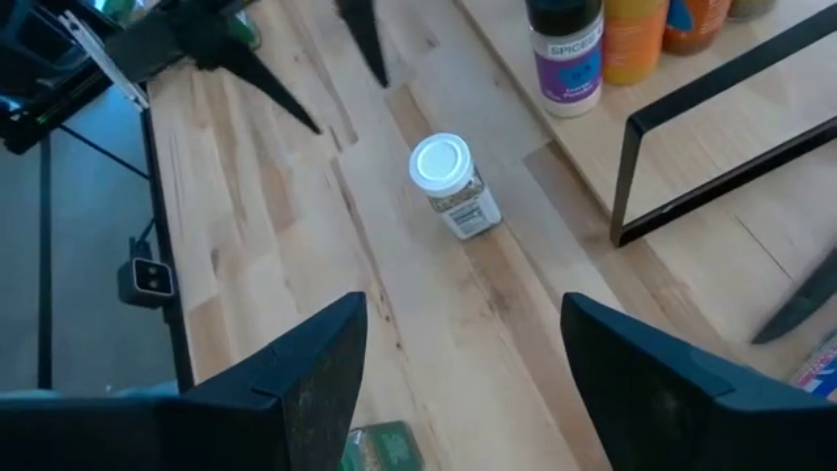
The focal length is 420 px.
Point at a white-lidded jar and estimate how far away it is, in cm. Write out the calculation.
Position in the image: (446, 177)
Endpoints: (428, 197), (478, 172)
Size in the image = √((478 − 428)² + (197 − 172)²) = 56 px
True size ≈ 4.0 cm
Depth = focal length × true size ÷ size in the image = 420 × 4.0 ÷ 56 = 30.0 cm
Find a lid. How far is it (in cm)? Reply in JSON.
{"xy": [559, 24], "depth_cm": 25.2}
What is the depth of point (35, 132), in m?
0.72
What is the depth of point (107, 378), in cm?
161.6
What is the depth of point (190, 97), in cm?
60.7
